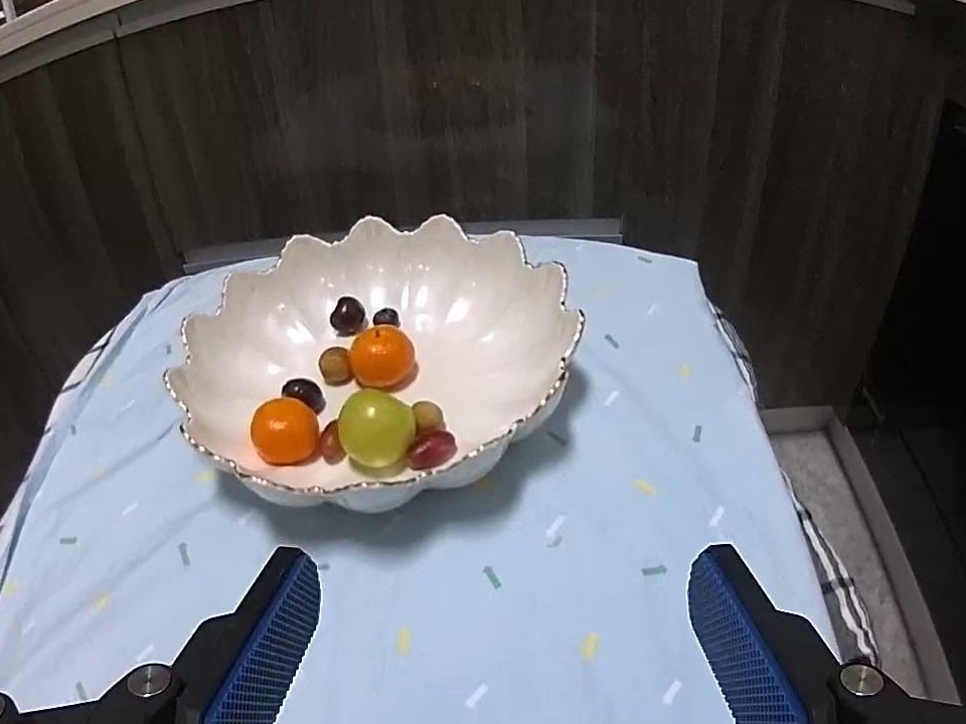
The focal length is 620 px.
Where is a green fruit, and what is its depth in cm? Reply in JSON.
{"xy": [373, 424], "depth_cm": 36.7}
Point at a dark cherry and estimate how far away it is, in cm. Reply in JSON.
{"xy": [345, 320], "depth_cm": 48.7}
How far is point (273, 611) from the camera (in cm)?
9.0
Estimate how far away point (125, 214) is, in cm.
70.3
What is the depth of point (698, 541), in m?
0.339
